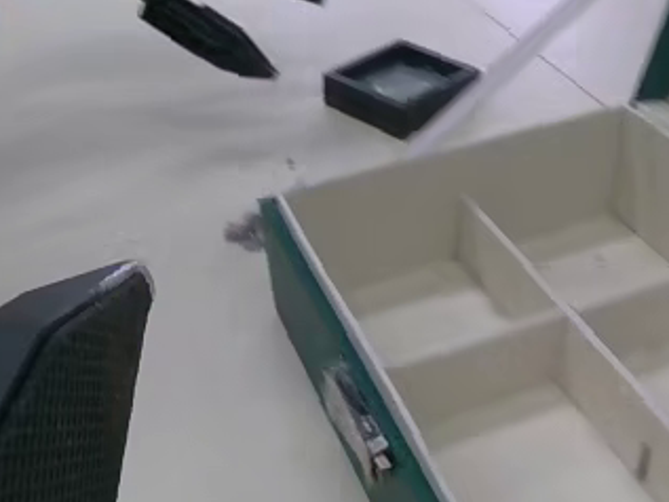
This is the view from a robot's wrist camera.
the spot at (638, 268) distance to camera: 34.5 cm
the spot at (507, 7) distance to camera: 60.3 cm
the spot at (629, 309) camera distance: 29.6 cm
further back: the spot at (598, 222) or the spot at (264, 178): the spot at (264, 178)
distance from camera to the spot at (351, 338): 25.6 cm
